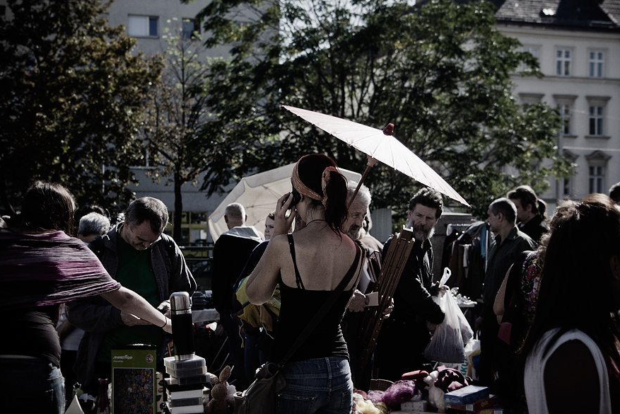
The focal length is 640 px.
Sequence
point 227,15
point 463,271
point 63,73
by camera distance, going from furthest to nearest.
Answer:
point 227,15
point 63,73
point 463,271

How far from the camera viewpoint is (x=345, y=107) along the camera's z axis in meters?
18.6

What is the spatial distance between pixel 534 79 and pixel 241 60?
79.4 feet

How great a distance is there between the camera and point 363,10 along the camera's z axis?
17.7 m

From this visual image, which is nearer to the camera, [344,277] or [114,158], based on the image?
[344,277]

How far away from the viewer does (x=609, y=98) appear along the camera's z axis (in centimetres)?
3760

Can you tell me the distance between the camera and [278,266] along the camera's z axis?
263 cm

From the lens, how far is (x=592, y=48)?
3719cm

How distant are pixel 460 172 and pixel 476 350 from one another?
12884 mm

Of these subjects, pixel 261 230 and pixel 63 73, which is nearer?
pixel 261 230

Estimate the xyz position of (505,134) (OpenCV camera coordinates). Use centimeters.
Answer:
(584, -217, 1897)

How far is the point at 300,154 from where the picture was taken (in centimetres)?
1750

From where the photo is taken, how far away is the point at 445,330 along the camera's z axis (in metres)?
4.96

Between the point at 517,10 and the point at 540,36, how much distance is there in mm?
1960

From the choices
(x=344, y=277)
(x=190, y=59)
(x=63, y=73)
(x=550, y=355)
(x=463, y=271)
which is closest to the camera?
(x=550, y=355)

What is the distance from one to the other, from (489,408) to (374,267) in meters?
1.49

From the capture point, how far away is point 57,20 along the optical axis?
16.9 meters

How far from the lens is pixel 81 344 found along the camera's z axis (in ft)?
13.0

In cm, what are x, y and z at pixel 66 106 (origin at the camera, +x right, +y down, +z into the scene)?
(-609, -251, 1612)

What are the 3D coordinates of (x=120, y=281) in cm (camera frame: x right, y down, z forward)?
(-119, 47, 405)

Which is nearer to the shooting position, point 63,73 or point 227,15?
point 63,73

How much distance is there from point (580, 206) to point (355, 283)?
3.20 ft

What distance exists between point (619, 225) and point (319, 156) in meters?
1.21
